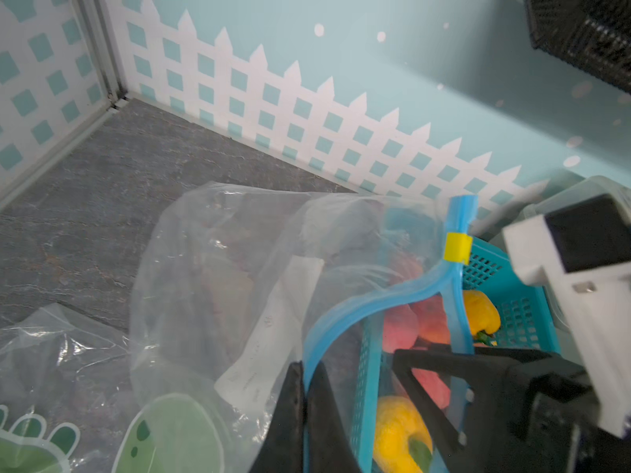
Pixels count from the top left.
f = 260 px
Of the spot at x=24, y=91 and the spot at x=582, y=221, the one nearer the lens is the spot at x=582, y=221.
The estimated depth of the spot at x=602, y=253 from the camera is one hundred twenty-three millimetres.
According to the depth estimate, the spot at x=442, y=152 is four hundred ninety-three millimetres from the camera.
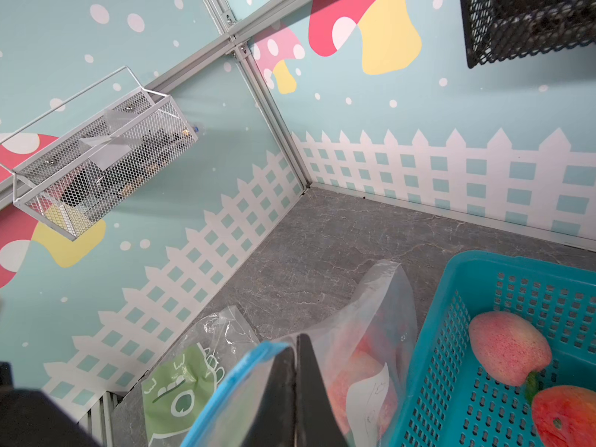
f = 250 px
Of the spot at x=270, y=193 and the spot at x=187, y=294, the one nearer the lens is the spot at x=187, y=294.
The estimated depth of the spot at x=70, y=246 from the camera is four hundred eighty-seven millimetres.
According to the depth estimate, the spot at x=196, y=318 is six hundred twenty-two millimetres from the camera.
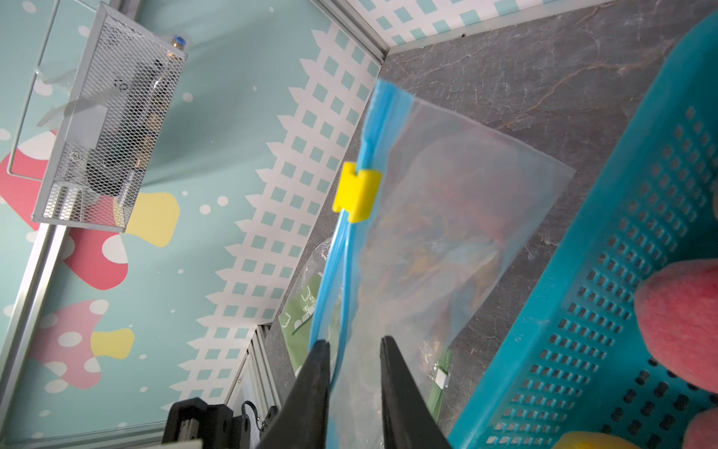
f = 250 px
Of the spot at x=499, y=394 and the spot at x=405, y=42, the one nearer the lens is the spot at x=499, y=394.
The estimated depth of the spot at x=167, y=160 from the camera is four hundred seventy-four millimetres.
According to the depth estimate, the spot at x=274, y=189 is five hundred ninety-five millimetres from the camera.
